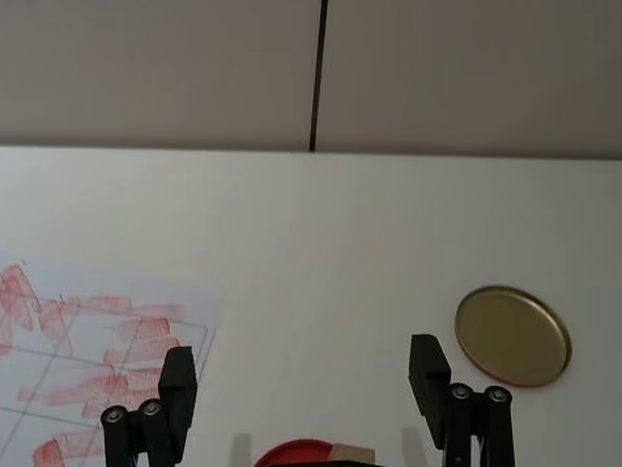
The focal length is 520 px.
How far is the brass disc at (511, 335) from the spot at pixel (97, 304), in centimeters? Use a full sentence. Between the brass disc at (511, 335) and the spot at pixel (97, 304), the distance is 24.6 cm.
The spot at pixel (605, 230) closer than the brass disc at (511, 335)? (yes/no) no
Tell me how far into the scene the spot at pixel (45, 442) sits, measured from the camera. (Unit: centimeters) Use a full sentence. In camera coordinates, the spot at pixel (45, 442) has a depth of 24.8 cm.
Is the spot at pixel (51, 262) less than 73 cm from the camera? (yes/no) yes
